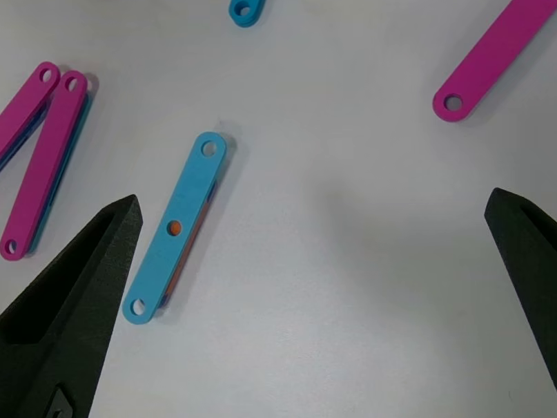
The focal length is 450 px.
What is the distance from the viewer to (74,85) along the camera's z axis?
295mm

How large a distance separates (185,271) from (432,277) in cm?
13.9

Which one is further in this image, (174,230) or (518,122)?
(174,230)

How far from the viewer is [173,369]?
0.26m

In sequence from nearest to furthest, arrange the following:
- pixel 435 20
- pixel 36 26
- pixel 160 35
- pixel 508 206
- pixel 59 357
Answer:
pixel 59 357 → pixel 508 206 → pixel 435 20 → pixel 160 35 → pixel 36 26

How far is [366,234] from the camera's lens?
0.24 metres

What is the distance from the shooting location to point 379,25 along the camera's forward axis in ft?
0.84

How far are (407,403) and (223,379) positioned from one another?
0.10m

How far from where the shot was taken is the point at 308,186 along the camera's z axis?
0.26 metres

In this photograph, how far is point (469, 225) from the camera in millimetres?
231

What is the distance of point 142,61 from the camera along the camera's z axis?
293 mm

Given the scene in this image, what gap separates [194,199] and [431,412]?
16.9 cm

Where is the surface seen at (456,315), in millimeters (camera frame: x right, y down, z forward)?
(90, 54, 226)

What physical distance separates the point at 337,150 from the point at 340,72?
46 mm

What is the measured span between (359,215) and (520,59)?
0.12m

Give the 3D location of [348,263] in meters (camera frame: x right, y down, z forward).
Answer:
(0.038, 0.030, 0.243)

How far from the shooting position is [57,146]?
0.29 metres

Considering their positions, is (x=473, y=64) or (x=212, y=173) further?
(x=212, y=173)

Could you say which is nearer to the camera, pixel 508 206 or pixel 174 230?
pixel 508 206

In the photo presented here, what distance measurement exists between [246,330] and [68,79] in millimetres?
197

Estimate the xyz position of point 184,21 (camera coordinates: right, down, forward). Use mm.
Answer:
(-60, -119, 290)

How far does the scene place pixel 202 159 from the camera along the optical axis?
10.23 inches

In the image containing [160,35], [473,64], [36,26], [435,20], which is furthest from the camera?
[36,26]
